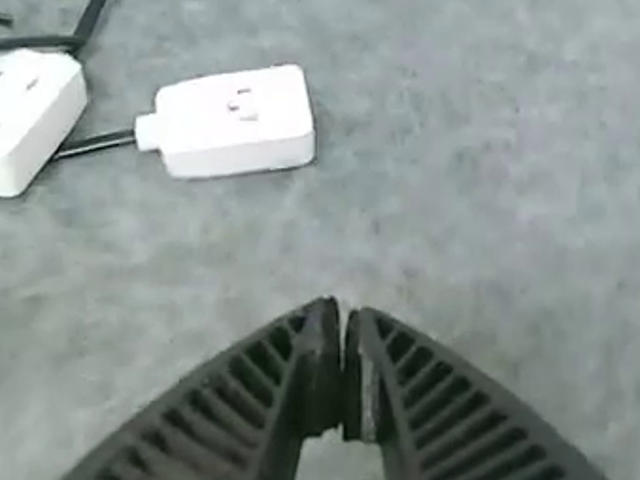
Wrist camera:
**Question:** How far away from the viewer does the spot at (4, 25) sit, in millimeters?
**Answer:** roughly 301 millimeters

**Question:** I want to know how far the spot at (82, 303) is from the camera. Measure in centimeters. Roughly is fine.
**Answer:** roughly 26 centimeters

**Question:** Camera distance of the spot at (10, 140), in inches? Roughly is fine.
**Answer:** roughly 10 inches

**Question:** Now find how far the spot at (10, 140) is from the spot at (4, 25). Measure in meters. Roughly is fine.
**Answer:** roughly 0.06 meters

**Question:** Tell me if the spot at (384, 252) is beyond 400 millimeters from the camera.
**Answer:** no

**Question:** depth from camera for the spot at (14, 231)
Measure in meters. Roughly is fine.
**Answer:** roughly 0.27 meters

